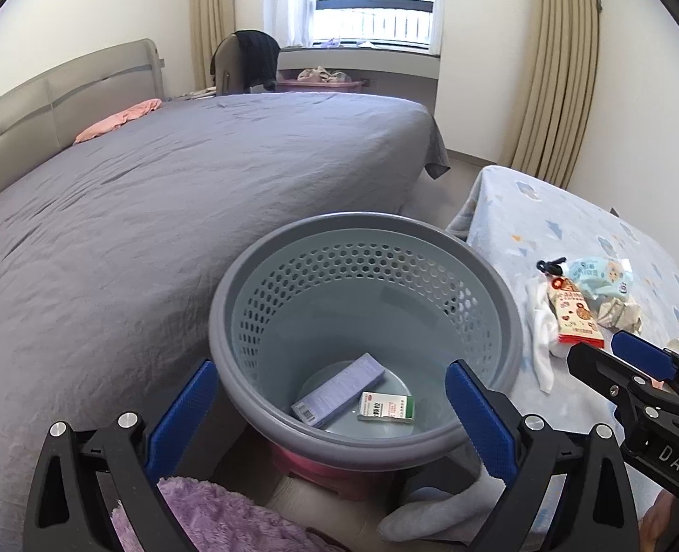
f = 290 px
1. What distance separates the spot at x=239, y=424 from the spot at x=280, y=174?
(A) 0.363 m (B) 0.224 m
(A) 0.363 m
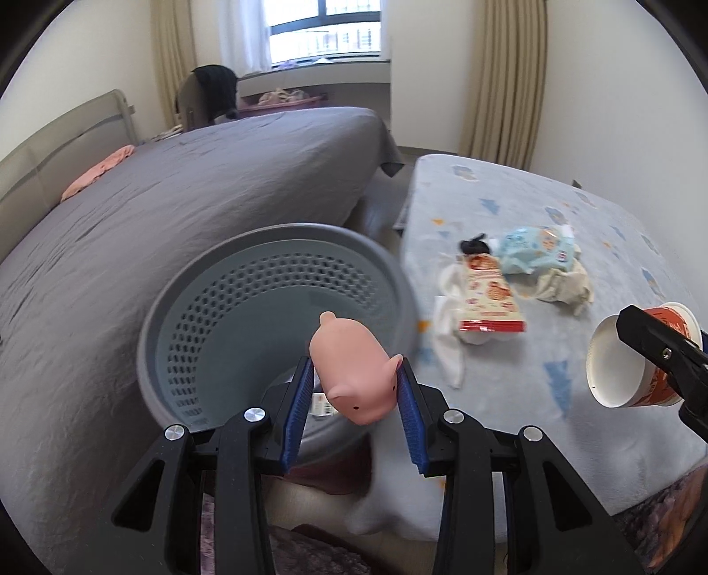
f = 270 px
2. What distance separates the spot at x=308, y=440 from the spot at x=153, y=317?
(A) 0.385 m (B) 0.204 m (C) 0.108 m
(B) 0.204 m
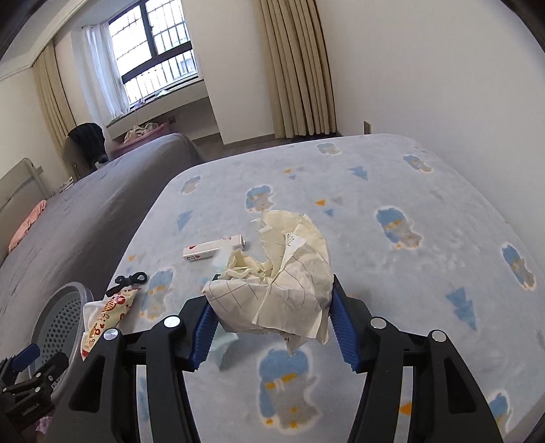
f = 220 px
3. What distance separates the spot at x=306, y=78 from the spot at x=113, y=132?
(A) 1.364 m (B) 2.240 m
(B) 2.240 m
